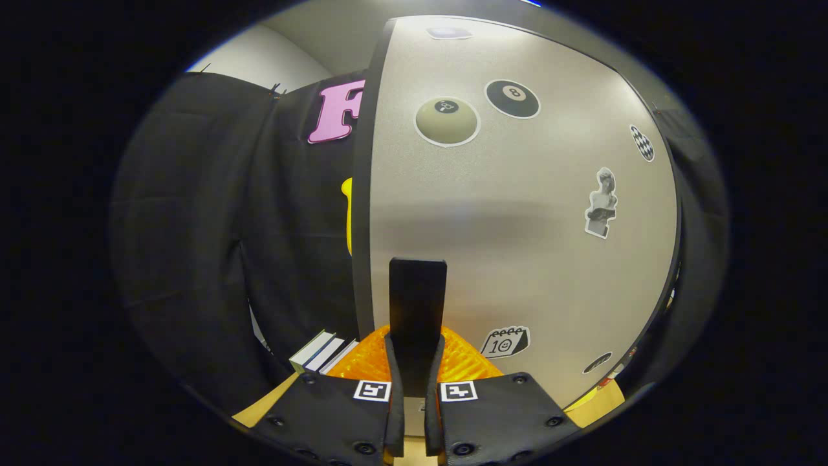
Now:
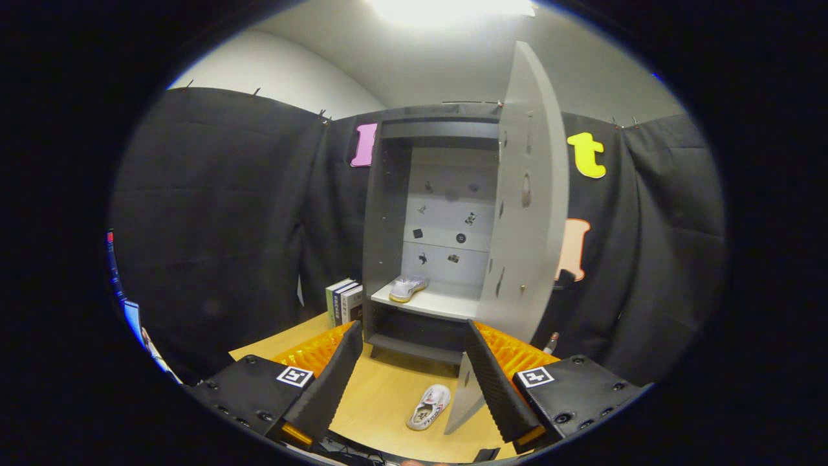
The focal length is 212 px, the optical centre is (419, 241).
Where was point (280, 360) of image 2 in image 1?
on the gripper
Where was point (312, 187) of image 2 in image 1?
[248, 182]
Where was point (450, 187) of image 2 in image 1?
hidden
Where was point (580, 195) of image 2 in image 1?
hidden
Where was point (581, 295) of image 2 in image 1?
hidden
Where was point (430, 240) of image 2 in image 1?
hidden
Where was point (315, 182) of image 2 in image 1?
[252, 176]
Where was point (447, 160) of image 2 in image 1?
hidden
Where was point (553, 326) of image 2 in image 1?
hidden
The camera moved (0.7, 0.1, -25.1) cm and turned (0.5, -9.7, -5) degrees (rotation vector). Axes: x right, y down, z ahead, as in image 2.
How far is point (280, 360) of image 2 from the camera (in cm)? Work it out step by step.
Same point in image 1: it moves with the camera, so can't triangulate
Estimated depth ≈ 7.5 cm
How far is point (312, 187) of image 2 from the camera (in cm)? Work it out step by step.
Same point in image 1: (248, 182)
Lens distortion: too large to triangulate
Estimated depth ≈ 99.3 cm
